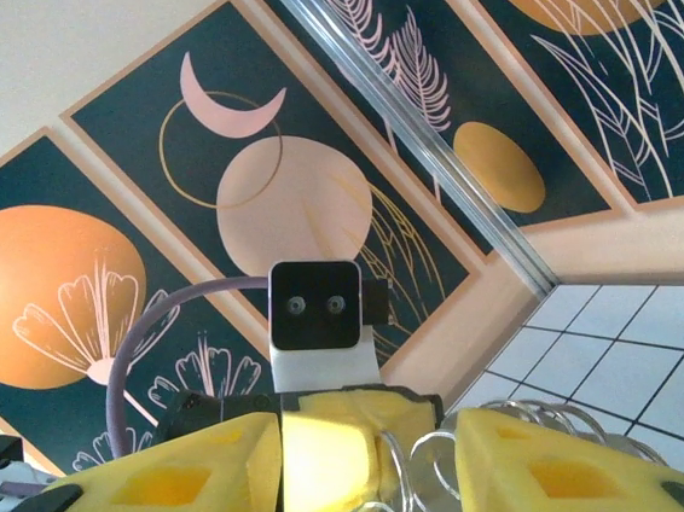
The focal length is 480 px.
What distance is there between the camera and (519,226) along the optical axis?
816 millimetres

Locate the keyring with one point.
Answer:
(436, 477)

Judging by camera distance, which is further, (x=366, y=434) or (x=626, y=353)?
(x=626, y=353)

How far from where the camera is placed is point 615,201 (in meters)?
0.601

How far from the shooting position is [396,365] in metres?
0.799

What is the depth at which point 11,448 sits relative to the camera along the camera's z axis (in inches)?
13.57

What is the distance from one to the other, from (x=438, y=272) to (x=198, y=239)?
40.0cm

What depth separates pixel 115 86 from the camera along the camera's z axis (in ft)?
2.381

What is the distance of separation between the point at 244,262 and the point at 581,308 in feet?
1.706

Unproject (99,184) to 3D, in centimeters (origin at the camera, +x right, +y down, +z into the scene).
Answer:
(-35.8, -10.6, 71.5)

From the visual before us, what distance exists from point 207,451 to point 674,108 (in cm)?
54.1

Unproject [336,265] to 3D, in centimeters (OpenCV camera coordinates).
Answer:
(-0.2, 0.4, 22.1)

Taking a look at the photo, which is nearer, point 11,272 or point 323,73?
point 11,272

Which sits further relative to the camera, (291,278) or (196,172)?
(196,172)

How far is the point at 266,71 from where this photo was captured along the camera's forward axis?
779mm

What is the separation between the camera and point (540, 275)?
84.4cm

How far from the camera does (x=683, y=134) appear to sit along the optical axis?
46.5 centimetres

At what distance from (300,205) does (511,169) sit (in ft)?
1.105
